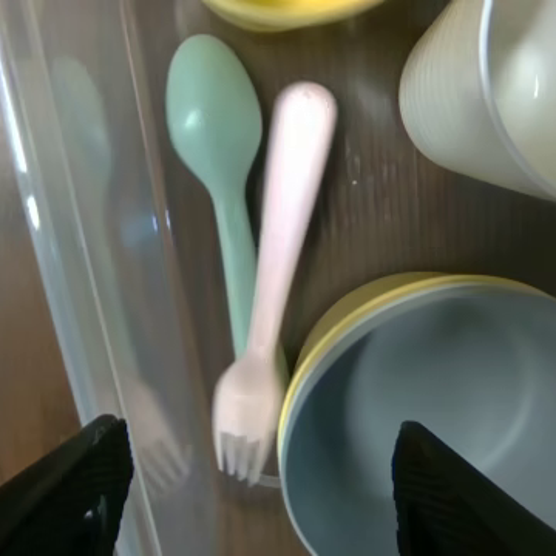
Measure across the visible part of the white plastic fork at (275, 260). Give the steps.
Physical size ≈ 17.0 cm
Edge pixels: (233, 474), (311, 83)
Apparent size = √((311 - 233)² + (474 - 83)²) = 399 px
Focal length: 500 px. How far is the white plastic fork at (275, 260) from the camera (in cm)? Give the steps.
Distance = focal length · physical size / apparent size = 500 · 17.0 / 399 = 21.3 cm
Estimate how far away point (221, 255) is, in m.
0.207
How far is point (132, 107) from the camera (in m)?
0.189
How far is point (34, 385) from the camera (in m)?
0.219
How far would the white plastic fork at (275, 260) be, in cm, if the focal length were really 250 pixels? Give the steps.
Distance = focal length · physical size / apparent size = 250 · 17.0 / 399 = 10.7 cm
